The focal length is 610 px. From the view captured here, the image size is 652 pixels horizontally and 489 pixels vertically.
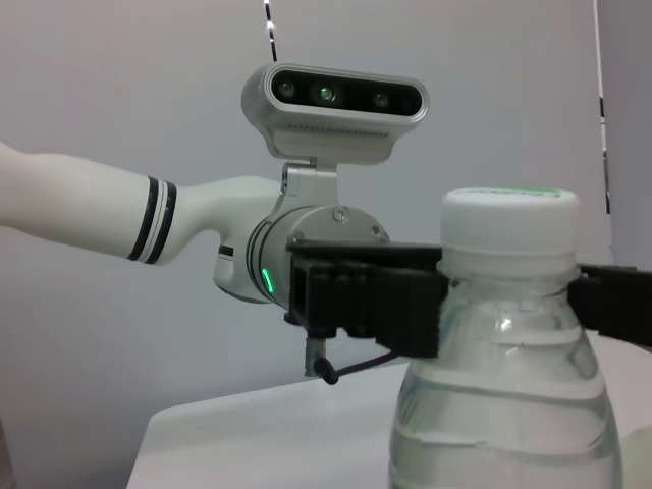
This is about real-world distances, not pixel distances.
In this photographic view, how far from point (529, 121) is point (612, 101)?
101 mm

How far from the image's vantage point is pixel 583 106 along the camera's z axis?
2.579ft

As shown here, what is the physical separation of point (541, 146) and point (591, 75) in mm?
105

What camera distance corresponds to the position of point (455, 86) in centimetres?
76.6

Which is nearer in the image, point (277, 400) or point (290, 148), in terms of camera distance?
point (290, 148)

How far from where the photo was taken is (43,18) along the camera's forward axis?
0.695 meters

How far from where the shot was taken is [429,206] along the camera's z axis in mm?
787

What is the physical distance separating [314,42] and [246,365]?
41.0 cm

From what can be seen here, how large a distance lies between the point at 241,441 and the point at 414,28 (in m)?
0.516

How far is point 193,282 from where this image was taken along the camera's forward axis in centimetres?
76.7

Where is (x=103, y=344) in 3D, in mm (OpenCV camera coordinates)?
(-282, 121, 763)

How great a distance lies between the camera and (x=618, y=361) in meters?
0.721

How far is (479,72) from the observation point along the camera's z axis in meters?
0.766

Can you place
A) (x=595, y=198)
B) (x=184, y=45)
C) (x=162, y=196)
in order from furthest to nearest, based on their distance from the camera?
(x=595, y=198) > (x=184, y=45) > (x=162, y=196)

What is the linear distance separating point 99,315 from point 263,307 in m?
0.198

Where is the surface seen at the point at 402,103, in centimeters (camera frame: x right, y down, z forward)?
(3.2, -6.6, 28.5)

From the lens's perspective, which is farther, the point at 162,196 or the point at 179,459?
the point at 179,459

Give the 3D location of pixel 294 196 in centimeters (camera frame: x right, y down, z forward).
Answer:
(-1.9, -2.6, 31.3)

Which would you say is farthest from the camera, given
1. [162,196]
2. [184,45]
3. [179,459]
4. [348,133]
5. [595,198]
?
[595,198]

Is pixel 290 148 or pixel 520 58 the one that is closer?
pixel 290 148

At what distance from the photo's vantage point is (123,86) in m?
0.718

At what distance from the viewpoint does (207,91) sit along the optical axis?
2.399ft

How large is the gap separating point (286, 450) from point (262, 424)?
76 millimetres
